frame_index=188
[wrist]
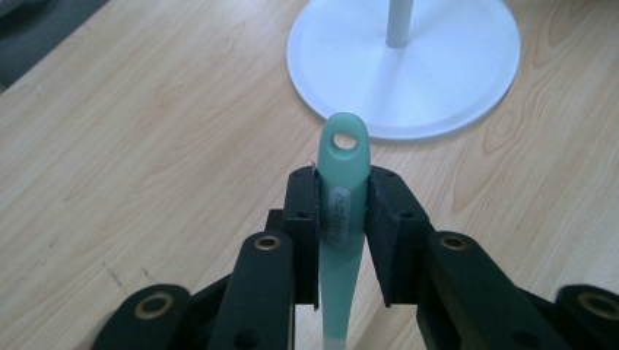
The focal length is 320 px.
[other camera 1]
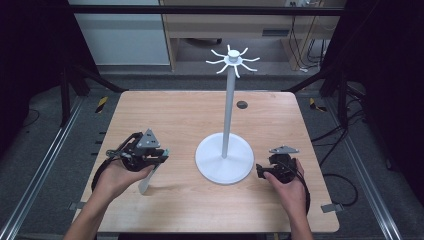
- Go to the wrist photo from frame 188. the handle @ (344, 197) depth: 10.2 cm.
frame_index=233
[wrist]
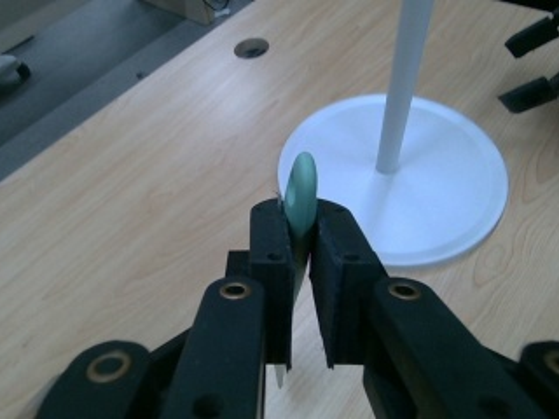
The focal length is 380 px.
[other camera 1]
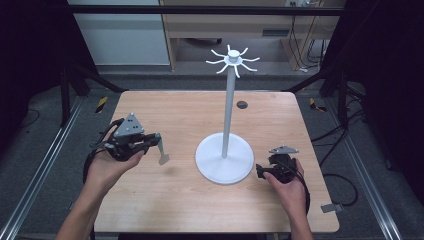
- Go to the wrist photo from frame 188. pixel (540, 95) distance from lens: 25.6 cm.
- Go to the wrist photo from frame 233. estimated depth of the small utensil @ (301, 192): 9.5 cm.
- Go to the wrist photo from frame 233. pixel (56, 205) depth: 38.8 cm.
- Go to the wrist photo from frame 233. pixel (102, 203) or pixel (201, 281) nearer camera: Pixel (201, 281).
